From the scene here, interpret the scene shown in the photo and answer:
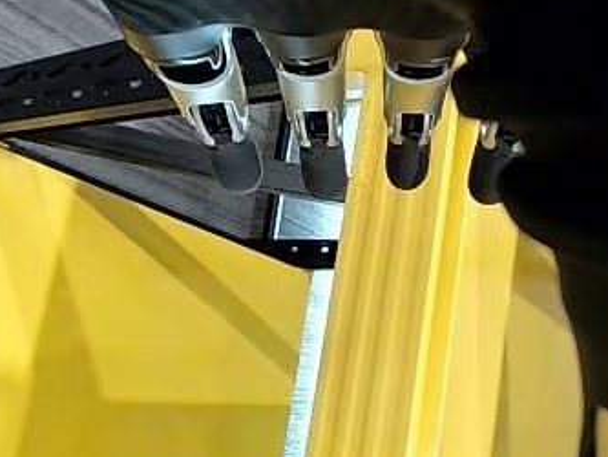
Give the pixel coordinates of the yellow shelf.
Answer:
(88, 441)

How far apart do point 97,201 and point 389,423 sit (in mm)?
353

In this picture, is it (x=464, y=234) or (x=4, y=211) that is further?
(x=4, y=211)

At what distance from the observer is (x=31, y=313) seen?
401 millimetres

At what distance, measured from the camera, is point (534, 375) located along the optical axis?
11.47 inches

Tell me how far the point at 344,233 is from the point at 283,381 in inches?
18.76

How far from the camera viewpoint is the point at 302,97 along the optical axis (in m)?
0.142

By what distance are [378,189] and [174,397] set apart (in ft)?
1.194

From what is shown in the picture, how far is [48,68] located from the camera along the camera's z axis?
0.344 m

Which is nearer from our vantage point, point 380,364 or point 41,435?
point 380,364

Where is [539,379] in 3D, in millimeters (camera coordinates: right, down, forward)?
(130, 83, 299)

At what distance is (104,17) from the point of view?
693mm

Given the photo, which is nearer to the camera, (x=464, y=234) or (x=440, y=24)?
(x=440, y=24)

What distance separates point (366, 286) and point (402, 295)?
13mm

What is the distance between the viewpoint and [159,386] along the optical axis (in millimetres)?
484

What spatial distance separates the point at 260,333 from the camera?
61.2 cm

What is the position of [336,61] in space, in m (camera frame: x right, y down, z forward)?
(0.008, -0.036, 0.132)

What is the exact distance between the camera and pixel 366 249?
19.3 cm
